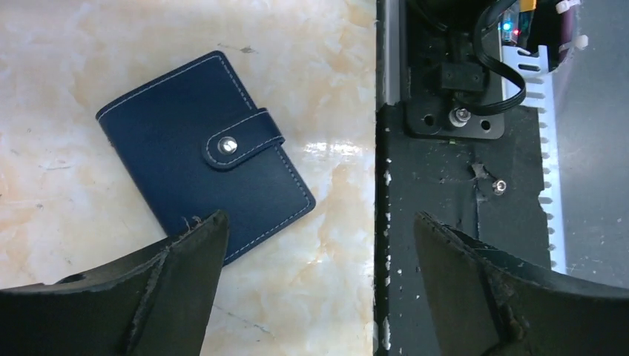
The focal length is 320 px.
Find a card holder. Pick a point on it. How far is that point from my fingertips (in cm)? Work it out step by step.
Where the fingertips would meet: at (319, 219), depth ≈ 14.9 cm
Card holder: at (195, 140), depth ≈ 17.3 cm
Forward = object depth - fingertip depth = 17.3 - 14.9 = 2.4 cm
Right of the fingertips ≈ -6.7 cm
Down from the fingertips ≈ -4.0 cm
Distance = √(forward² + right² + down²) = √(2.4² + (-6.7)² + (-4.0)²) = 8.2 cm
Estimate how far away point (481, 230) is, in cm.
20.9
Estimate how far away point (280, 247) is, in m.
0.191
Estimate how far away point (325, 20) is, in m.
0.216
